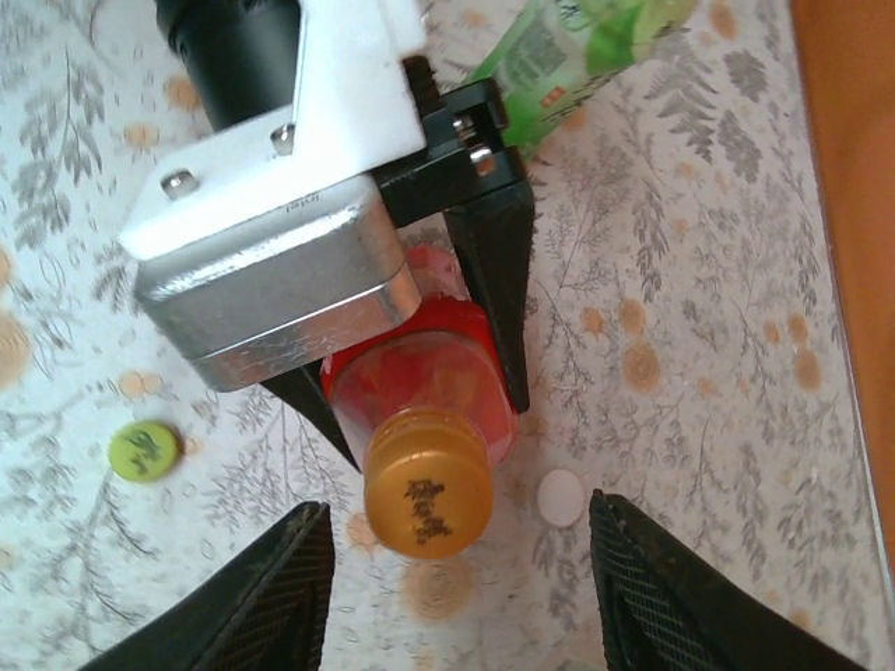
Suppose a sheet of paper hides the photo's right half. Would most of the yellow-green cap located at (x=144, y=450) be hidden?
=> no
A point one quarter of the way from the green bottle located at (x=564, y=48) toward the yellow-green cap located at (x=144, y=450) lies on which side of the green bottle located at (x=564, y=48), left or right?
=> left
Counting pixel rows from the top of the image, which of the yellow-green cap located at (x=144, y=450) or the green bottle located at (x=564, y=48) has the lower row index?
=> the green bottle
